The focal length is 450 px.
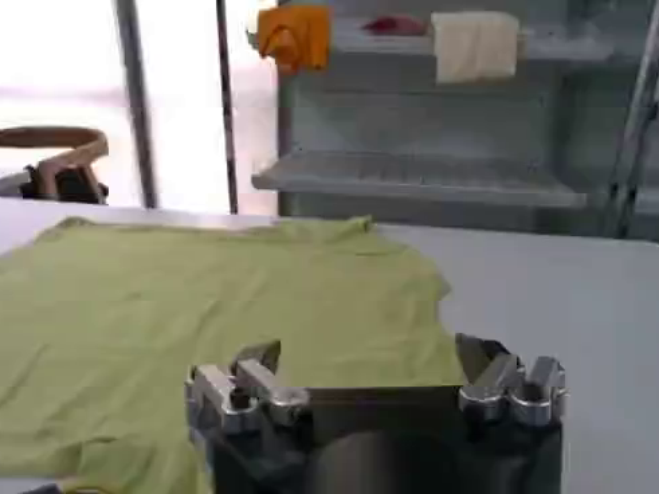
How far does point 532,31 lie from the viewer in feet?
4.338

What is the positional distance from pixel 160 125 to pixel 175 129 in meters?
0.066

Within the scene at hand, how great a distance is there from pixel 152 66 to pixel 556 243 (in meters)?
1.763

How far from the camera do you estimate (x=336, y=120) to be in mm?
1535

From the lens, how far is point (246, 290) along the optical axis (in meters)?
0.471

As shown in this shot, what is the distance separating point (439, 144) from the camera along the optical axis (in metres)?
1.500

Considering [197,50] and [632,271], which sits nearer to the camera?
[632,271]

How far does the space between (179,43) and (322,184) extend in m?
1.019

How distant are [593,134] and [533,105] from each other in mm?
209

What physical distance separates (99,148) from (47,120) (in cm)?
52.5

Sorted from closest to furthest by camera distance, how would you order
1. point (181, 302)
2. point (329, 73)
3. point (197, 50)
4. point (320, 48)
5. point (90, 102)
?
point (181, 302) → point (320, 48) → point (329, 73) → point (197, 50) → point (90, 102)

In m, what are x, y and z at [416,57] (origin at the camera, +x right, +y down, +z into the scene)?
(0.281, -0.607, 1.415)

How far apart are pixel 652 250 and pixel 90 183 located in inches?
69.13

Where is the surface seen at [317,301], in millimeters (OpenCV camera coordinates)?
(-12, 55, 452)

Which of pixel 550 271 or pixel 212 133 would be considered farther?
pixel 212 133

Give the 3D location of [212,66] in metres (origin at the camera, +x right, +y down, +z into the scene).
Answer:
(-0.455, -0.706, 1.786)

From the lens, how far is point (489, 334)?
391 mm

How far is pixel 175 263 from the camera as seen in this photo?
53.5 centimetres

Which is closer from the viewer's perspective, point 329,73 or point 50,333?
point 50,333

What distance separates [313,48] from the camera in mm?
1109

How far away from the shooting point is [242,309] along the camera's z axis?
17.07 inches

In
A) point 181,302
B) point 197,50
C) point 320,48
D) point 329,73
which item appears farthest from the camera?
point 197,50

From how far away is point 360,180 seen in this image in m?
1.218
